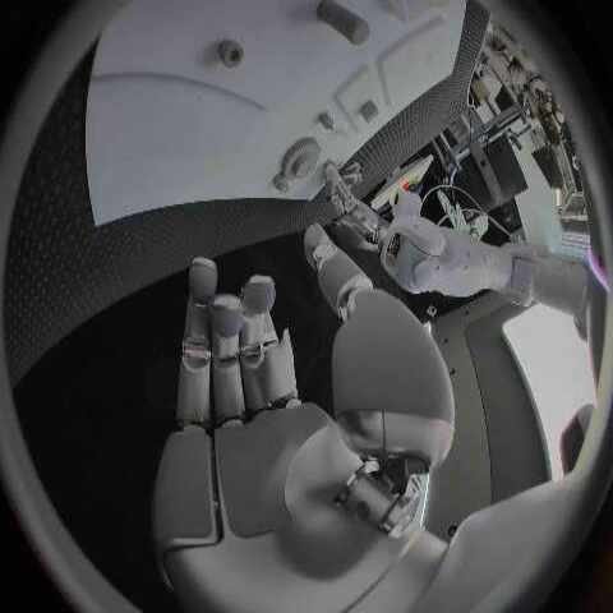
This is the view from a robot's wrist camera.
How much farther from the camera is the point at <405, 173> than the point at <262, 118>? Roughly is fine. 94 cm.
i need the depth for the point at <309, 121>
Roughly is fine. 16 cm.
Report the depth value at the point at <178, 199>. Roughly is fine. 14 cm.
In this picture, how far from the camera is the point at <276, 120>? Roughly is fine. 14 cm.
